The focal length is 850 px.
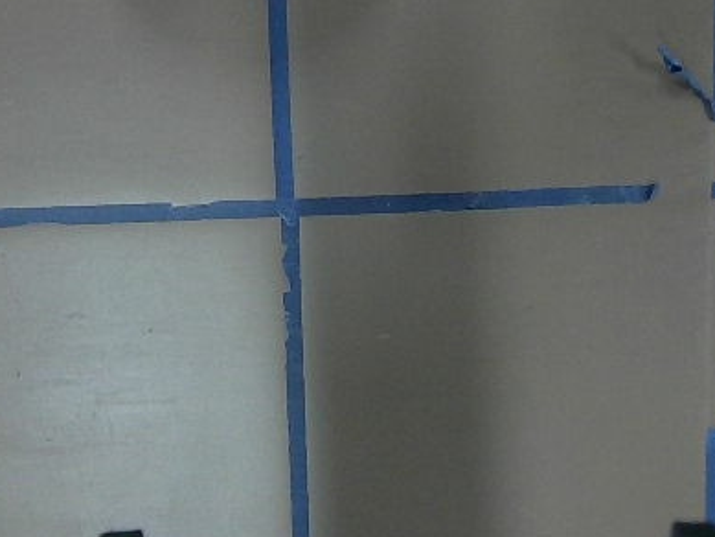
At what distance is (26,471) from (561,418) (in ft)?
0.995

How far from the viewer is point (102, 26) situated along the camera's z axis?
44.7 centimetres

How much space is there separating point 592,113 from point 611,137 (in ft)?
0.056

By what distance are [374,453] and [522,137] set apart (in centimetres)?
19.7

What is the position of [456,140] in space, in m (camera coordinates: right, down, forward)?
(0.055, -0.071, 0.470)

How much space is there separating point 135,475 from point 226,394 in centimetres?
6.9

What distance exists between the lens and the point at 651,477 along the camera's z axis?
0.503 meters

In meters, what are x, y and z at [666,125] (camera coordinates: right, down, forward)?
(0.172, -0.079, 0.476)

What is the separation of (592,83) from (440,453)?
0.736 ft

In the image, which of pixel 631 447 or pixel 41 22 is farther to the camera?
pixel 631 447

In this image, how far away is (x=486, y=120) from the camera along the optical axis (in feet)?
1.540

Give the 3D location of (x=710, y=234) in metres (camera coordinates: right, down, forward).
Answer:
(0.199, -0.019, 0.486)

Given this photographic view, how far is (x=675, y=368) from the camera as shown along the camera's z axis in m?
0.495

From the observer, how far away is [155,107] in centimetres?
45.5

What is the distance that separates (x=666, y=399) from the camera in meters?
0.497

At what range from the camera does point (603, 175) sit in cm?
47.8

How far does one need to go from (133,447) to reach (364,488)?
133mm

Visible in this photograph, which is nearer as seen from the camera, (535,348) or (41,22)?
(41,22)

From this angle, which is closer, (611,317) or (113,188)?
(113,188)

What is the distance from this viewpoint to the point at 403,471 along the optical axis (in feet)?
1.616

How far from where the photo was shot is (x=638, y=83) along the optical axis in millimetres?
472
